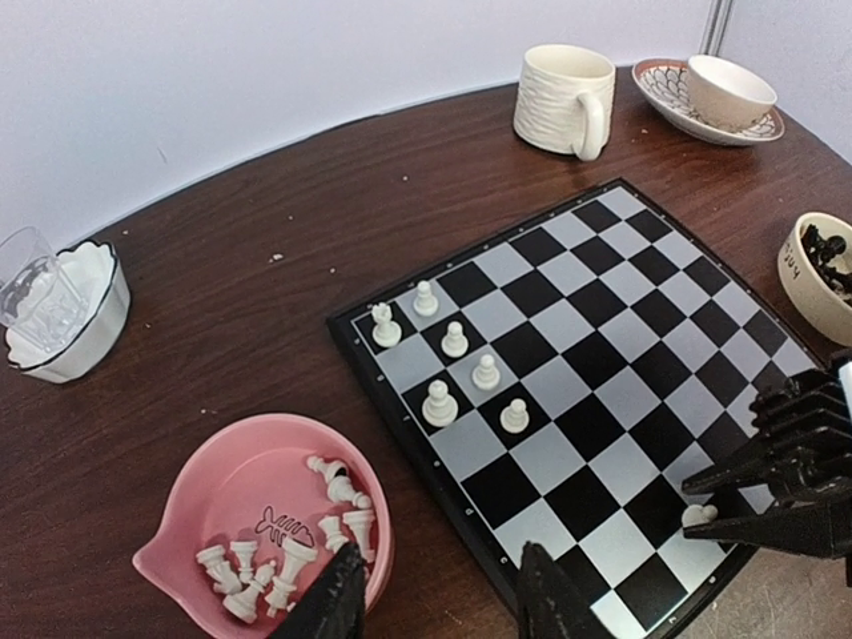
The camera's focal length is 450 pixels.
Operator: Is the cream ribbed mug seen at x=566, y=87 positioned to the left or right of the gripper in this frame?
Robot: right
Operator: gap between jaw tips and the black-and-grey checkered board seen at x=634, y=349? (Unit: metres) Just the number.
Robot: 0.219
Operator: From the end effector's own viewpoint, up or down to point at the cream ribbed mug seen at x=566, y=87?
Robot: up
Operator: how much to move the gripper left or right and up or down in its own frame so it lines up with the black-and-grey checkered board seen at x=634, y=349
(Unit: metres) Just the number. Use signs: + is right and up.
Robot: 0.123, -0.034
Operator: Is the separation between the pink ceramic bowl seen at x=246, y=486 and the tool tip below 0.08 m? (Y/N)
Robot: N
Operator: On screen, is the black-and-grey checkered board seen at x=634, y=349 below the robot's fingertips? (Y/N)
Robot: N
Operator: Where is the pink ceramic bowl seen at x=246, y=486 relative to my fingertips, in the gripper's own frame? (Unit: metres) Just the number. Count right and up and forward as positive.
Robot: -0.116, -0.095, 0.116
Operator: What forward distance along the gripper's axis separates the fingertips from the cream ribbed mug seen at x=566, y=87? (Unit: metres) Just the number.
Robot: 0.348
